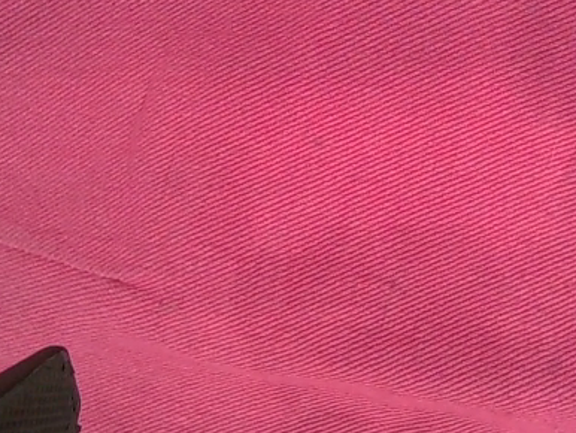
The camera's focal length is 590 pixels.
[request] Estimate the camera's range to the spot at pixel <363, 14>. (in inches) Just the number.
[reply] 5.7
[request] Let me check the distance from the spot at pixel <229, 429> to the spot at pixel <409, 159>. (in inches) Just the number.
[reply] 3.8
[request] Depth of the spot at pixel <173, 279> from the viewer, in inches? Just the number.
[reply] 6.7
[request] Is the camera closer to the spot at pixel <229, 429> than to the spot at pixel <523, 26>?
[reply] No
